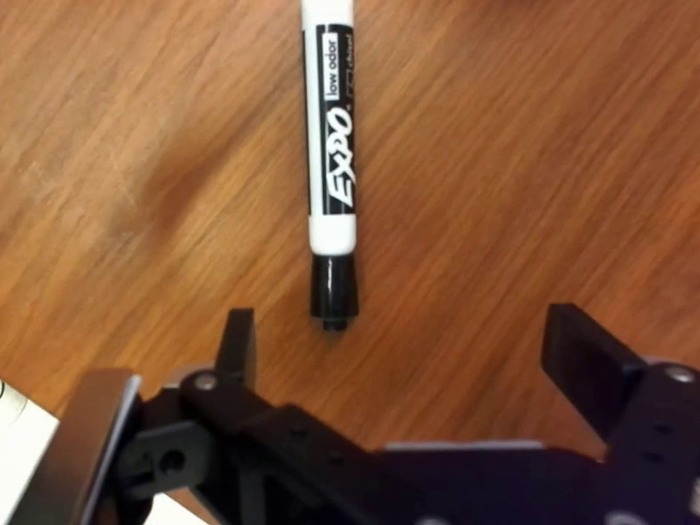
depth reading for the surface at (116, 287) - 7.8 in
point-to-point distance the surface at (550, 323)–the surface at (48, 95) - 7.4 in
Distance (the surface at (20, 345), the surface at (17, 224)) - 1.8 in
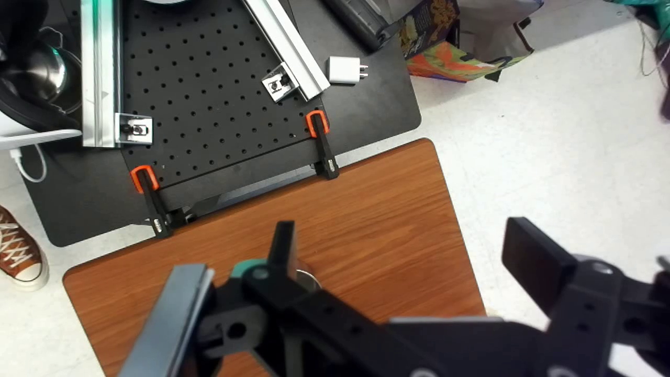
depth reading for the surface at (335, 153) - 24.1 in
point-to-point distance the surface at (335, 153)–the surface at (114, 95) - 12.6 in
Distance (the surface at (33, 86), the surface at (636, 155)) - 75.7 in
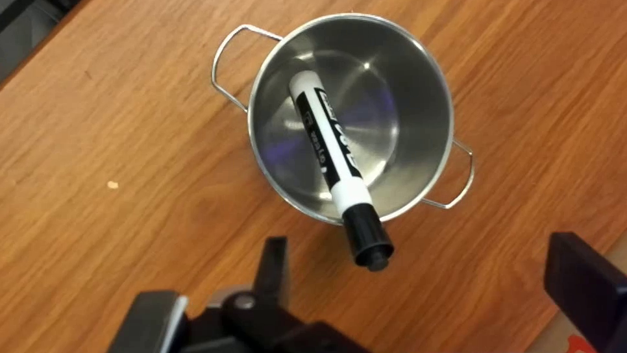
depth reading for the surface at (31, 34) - 11.6 in
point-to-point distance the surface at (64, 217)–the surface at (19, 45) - 4.4 in
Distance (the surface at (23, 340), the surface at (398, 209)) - 8.3 in
